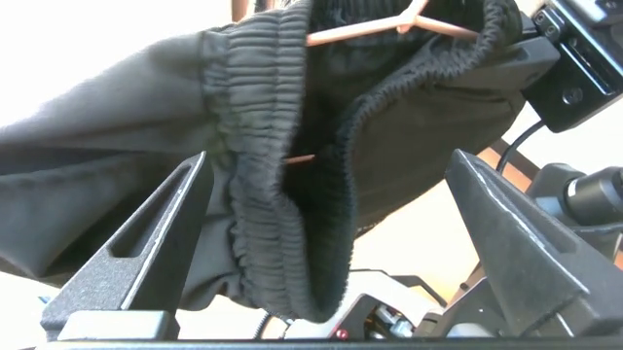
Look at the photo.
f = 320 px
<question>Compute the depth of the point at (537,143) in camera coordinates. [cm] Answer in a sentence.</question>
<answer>I'd say 139 centimetres.</answer>
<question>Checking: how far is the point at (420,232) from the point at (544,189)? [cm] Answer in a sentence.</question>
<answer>I get 83 centimetres.</answer>
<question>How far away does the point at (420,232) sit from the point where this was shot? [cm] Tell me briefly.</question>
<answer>About 133 centimetres from the camera.</answer>
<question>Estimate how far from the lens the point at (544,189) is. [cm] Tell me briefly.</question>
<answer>53 centimetres, roughly.</answer>
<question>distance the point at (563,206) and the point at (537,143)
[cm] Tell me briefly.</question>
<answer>108 centimetres</answer>
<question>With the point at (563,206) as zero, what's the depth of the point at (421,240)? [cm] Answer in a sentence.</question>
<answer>The point at (421,240) is farther by 80 centimetres.</answer>
